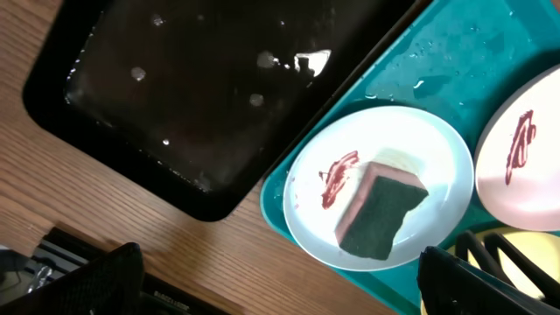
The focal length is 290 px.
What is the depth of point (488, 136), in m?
0.261
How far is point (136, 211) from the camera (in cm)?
30.3
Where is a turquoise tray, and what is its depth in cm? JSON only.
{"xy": [479, 45], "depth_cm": 24.4}
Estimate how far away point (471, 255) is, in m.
0.250
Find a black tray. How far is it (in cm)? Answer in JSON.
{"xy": [292, 26], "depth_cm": 23.4}
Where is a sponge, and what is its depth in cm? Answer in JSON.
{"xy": [391, 192], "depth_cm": 26.5}
